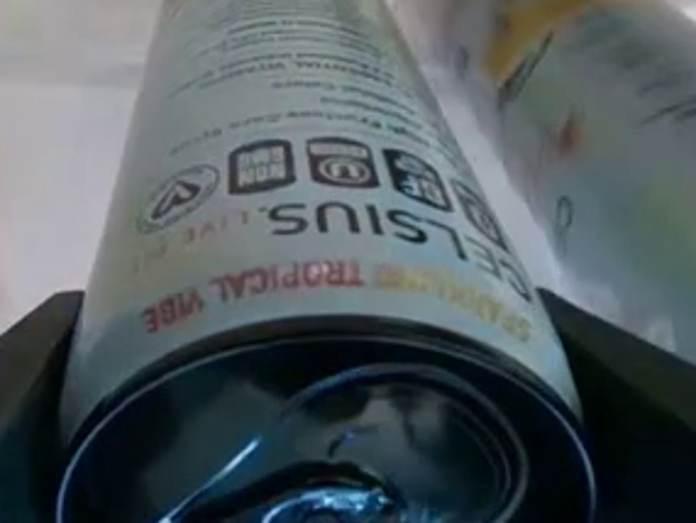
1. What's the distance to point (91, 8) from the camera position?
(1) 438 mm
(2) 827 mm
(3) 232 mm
3
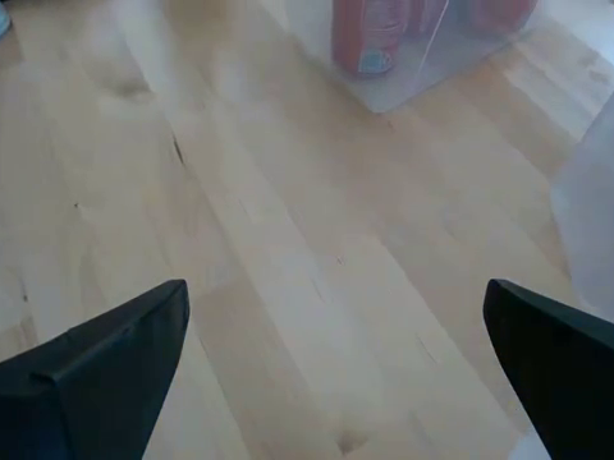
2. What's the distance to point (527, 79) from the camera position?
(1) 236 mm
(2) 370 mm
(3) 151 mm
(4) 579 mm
2
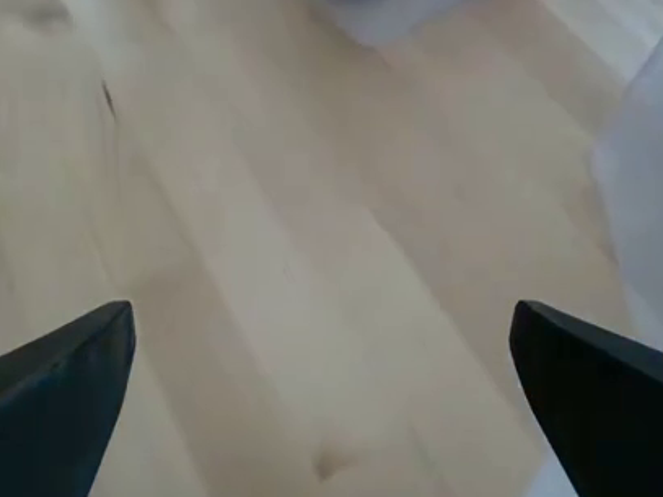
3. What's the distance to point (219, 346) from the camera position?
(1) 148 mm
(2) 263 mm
2
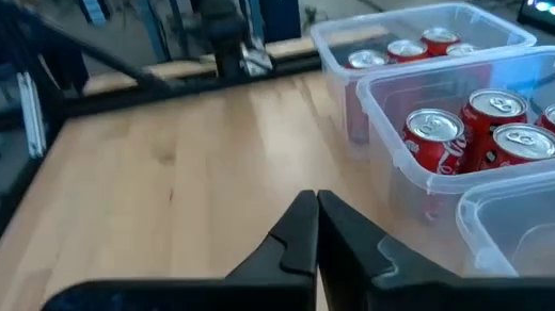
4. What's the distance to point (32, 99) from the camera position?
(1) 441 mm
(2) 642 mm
2
